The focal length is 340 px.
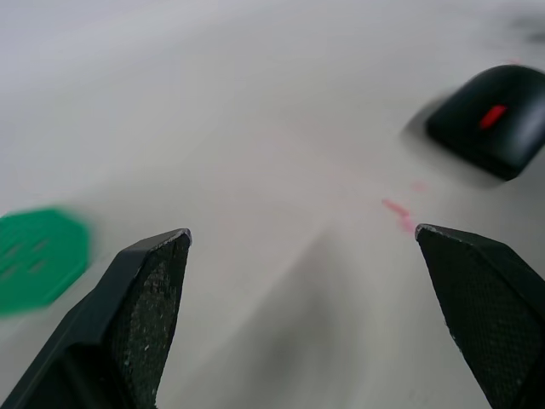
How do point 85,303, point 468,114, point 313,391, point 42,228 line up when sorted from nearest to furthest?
point 85,303, point 313,391, point 42,228, point 468,114

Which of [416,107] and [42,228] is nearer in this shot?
[42,228]

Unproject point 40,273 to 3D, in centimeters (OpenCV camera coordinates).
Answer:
(-9.1, 2.7, 12.8)

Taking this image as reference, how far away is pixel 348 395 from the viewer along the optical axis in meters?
0.11

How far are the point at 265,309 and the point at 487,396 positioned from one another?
0.08m

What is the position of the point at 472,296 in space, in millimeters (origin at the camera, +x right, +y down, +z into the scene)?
(45, 21, 75)

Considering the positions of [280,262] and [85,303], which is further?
[280,262]

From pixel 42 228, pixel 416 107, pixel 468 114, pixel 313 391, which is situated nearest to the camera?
pixel 313 391

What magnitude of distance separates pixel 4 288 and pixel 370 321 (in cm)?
13.9

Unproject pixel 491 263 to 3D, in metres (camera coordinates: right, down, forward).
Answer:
(0.046, 0.012, 0.069)

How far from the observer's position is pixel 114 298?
0.06 metres

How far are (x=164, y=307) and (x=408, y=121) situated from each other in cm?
20.0

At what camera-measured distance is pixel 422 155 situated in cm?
20.0

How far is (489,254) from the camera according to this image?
7.2cm

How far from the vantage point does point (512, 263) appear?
69 mm

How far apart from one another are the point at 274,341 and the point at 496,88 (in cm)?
19.5

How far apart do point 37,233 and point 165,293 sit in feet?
0.31

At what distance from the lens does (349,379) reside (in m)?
0.11

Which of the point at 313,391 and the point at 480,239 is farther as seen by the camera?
the point at 313,391

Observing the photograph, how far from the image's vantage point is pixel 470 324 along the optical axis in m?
0.08

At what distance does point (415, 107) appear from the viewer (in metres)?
0.23

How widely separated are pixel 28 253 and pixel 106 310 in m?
0.10

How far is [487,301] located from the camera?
0.07 meters
